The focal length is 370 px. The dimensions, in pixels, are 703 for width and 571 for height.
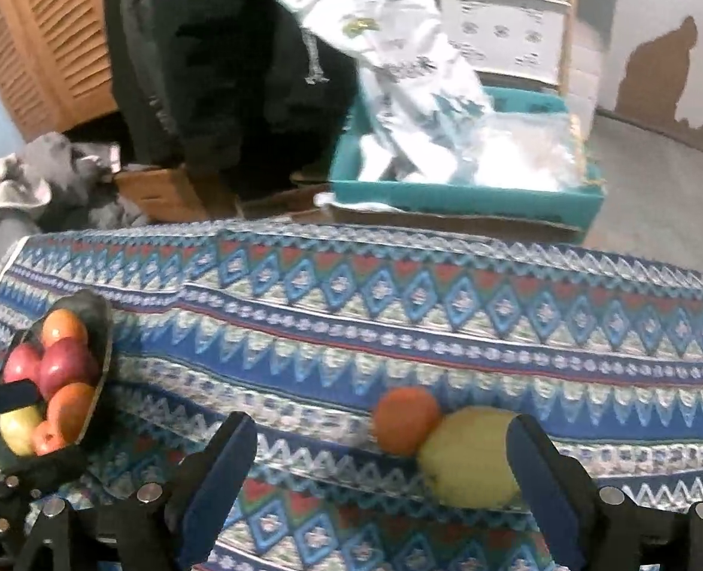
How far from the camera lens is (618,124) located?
3.591 feet

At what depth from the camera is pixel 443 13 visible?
0.481m

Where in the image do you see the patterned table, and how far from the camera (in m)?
[456,318], 0.293 m

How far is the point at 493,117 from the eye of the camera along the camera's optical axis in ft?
1.337

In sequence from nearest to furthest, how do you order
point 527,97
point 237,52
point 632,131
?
point 237,52, point 527,97, point 632,131

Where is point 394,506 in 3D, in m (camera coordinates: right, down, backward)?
(0.028, 0.151, -0.221)

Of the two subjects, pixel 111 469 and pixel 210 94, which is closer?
pixel 111 469

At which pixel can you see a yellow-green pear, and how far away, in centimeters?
(470, 455), 18.3 centimeters

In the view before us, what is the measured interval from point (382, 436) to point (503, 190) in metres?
0.312

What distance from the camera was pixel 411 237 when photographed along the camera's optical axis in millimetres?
330

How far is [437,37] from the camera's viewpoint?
45.7cm

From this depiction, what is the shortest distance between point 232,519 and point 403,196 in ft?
1.253

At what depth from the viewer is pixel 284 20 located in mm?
449

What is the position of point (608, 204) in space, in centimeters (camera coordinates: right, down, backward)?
(72.3, -25.3, -85.3)

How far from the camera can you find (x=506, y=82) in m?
0.547

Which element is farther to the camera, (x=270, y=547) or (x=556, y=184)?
(x=556, y=184)

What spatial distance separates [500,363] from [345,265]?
6.19 inches

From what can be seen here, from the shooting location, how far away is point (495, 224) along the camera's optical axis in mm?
437
